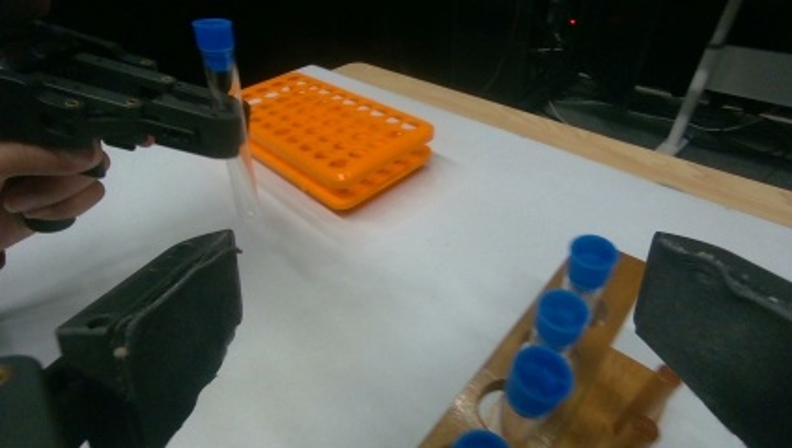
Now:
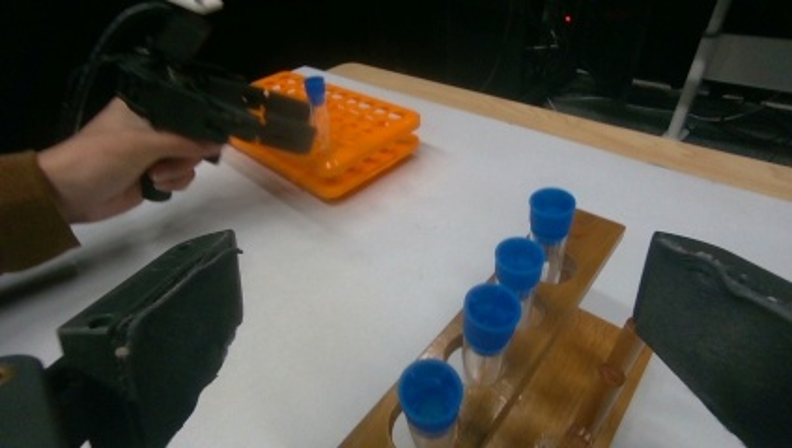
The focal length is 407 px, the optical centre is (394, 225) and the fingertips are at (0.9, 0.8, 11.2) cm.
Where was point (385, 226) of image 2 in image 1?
[398, 241]
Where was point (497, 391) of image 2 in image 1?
[535, 445]
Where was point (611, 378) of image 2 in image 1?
[643, 430]
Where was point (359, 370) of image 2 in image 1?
[375, 395]
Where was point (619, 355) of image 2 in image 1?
[646, 398]
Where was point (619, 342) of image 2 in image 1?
[647, 385]
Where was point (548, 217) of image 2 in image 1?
[588, 267]
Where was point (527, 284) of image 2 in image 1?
[569, 340]
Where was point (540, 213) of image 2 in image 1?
[580, 263]
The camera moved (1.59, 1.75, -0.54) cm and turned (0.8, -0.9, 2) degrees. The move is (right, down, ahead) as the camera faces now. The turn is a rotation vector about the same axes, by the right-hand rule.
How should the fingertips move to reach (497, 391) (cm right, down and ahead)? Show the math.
In image 1: (535, 445)
Lens distortion: small
Corrected for the turn = (535, 445) rotated by (-0.8, 0.9, -2) degrees = (551, 448)
Shift in y = 448 − 391 = 57 px
Pixels from centre = 448 − 225 = 223 px
Depth = (focal length × move down − pixels from centre × move ahead) / shift = (407 × 1.75 − 223 × (-0.54)) / 57 = (712.25 − (-120.42)) / 57 = 832.67 / 57 = 14.6 cm
Right of the camera = (x − centre x) × depth / focal length = (497 − 394) × 14.6 / 407 = 3.7 cm
Down from the camera = (y − centre y) × depth / focal length = (391 − 225) × 14.6 / 407 = 6.0 cm
Offset = (right, down, depth) − fingertips = (3.7, 6.0, 14.6) − (0.9, 0.8, 11.2) = (2.8, 5.2, 3.4) cm
Would closing now pinch that exact spot? no
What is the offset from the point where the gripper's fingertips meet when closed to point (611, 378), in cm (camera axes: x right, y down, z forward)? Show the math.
In image 1: (643, 430)
Lens distortion: small
Corrected for the turn = (643, 430) rotated by (-0.8, 0.9, -2) degrees = (661, 430)
Shift in y = 430 − 378 = 52 px
Pixels from centre = 430 − 225 = 205 px
Depth = (focal length × move down − pixels from centre × move ahead) / shift = (407 × 1.75 − 205 × (-0.54)) / 52 = (712.25 − (-110.7)) / 52 = 822.95 / 52 = 15.8 cm
Right of the camera = (x − centre x) × depth / focal length = (611 − 394) × 15.8 / 407 = 8.4 cm
Down from the camera = (y − centre y) × depth / focal length = (378 − 225) × 15.8 / 407 = 5.9 cm
Offset = (right, down, depth) − fingertips = (8.4, 5.9, 15.8) − (0.9, 0.8, 11.2) = (7.5, 5.1, 4.6) cm
Would closing now pinch that exact spot? no
